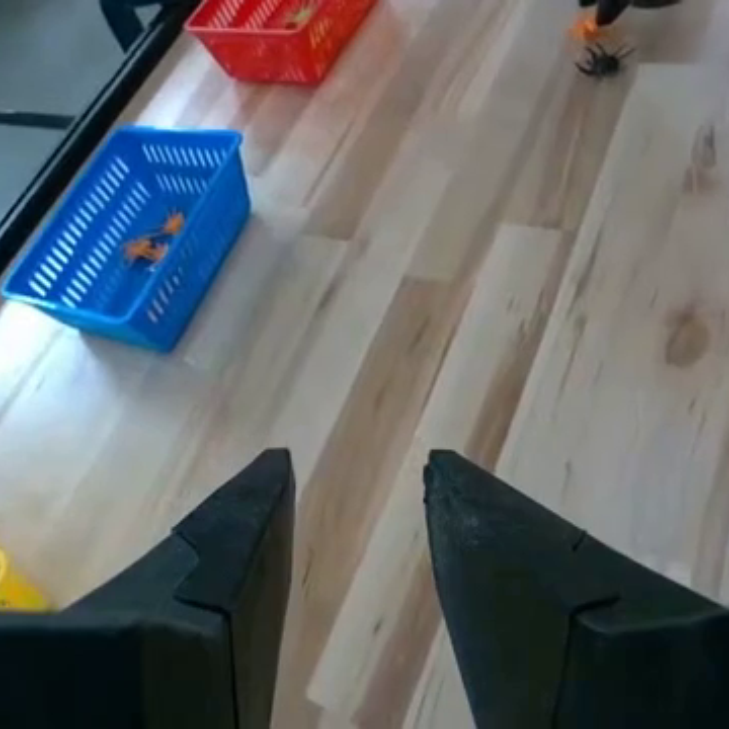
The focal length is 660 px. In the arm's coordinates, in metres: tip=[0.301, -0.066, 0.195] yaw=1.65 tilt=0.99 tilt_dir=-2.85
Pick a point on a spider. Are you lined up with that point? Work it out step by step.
Spider: at (600, 67)
Where the gripper would land if lowered straight down: (479, 685)
Offset right in the picture ≈ 0.132 m
Offset up in the picture ≈ 0.358 m
Picture right, in the arm's axes = (cos(yaw), sin(yaw)) = (cos(1.65), sin(1.65)) = (-0.079, 0.997)
Picture up, in the arm's axes = (-sin(yaw), cos(yaw)) = (-0.997, -0.079)
Move = offset right · picture right + offset up · picture up = 0.132 · (-0.079, 0.997) + 0.358 · (-0.997, -0.079) = (-0.367, 0.103) m
Goal = tip + move = (0.301, -0.066) + (-0.367, 0.103) = (-0.066, 0.037) m
Distance to move = √((-0.367)² + 0.103²) = 0.381 m
Lined up (within 0.02 m)? 0.381 ≥ 0.02, so no
